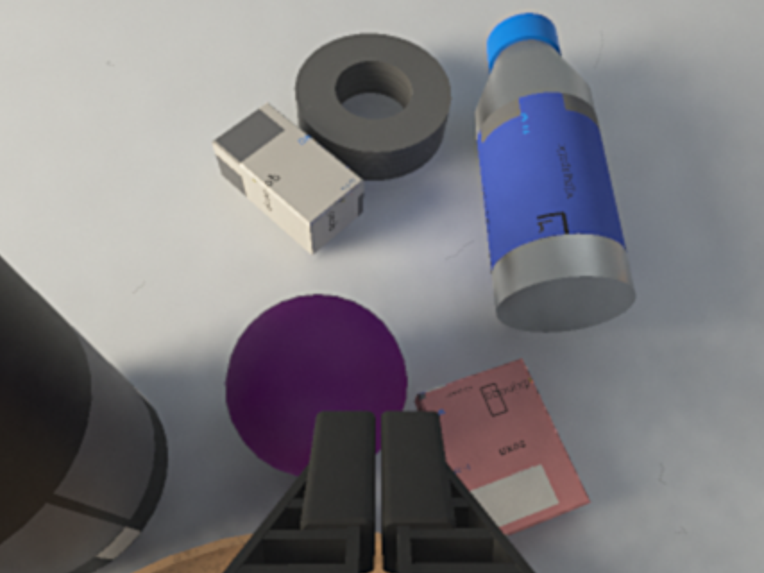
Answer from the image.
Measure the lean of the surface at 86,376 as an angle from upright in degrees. 0
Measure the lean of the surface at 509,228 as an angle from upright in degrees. 31
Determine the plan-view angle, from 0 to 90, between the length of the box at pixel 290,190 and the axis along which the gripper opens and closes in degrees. 44
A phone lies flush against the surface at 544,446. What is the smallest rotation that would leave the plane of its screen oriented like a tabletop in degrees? 0
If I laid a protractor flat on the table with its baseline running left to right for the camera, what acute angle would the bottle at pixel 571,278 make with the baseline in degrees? 89
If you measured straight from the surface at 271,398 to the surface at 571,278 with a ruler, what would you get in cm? 10
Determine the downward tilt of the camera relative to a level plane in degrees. 63
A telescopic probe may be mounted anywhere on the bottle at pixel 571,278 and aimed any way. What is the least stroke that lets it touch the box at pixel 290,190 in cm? 4
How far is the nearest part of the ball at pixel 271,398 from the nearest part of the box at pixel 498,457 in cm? 1
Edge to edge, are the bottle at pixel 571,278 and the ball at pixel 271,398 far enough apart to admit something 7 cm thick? no
